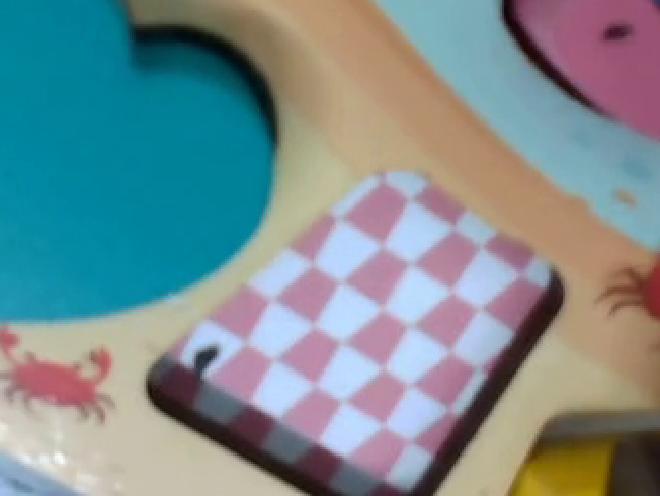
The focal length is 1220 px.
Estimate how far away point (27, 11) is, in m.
0.090
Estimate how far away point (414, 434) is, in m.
0.121
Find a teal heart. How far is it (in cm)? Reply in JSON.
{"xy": [37, 162], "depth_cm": 9.5}
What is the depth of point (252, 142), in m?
0.096
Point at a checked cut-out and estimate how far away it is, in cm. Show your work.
Position in the image: (371, 343)
Edges: (268, 467), (451, 199)
Apparent span = √((451 - 268)² + (467 - 199)²) = 325 px
Actual span ≈ 3.2 cm
Distance from the camera = focal length · actual span / apparent span = 1220 · 3.2 / 325 = 12.0 cm
